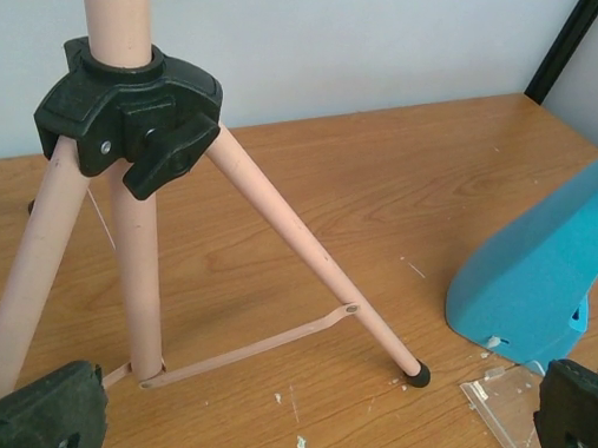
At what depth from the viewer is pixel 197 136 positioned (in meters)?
0.155

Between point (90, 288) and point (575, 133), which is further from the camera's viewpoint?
point (575, 133)

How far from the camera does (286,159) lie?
0.567 meters

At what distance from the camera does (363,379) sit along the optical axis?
38.1 cm

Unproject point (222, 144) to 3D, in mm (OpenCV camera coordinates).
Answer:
(-30, -31, 180)

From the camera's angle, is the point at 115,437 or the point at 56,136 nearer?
the point at 56,136

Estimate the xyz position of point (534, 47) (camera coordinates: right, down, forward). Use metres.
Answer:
(0.413, -0.309, 0.787)

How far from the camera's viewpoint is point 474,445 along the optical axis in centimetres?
35.9

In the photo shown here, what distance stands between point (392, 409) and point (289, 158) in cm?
31.8

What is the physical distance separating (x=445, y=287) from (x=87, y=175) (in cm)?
39.3

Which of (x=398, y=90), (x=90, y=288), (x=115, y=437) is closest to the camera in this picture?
(x=115, y=437)

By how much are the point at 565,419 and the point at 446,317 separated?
375 mm

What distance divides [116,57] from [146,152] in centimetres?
3.1

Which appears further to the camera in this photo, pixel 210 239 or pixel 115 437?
pixel 210 239

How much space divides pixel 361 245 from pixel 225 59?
26.1cm

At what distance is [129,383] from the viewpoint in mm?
344

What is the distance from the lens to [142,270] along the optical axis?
224 mm

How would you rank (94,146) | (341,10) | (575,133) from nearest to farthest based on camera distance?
(94,146) → (341,10) → (575,133)

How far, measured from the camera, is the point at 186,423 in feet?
1.088

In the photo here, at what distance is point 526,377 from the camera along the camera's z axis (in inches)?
16.18

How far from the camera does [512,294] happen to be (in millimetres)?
386

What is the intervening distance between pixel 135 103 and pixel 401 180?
1.530 feet

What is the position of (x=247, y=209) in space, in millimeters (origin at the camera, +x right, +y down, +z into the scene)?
(-55, -16, 494)
